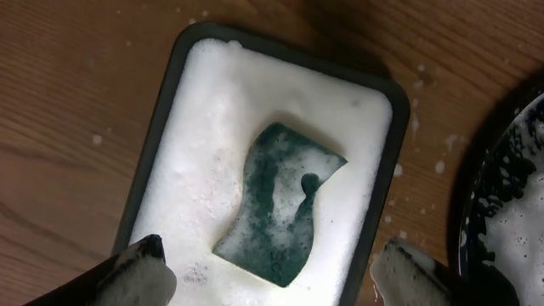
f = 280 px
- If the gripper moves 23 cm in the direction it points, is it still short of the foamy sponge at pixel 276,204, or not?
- No.
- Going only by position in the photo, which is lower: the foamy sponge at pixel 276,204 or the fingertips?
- The fingertips.
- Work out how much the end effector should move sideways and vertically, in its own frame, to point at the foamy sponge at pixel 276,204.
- Right 0.2 cm, down 5.7 cm.
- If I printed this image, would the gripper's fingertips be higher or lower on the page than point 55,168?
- Lower.
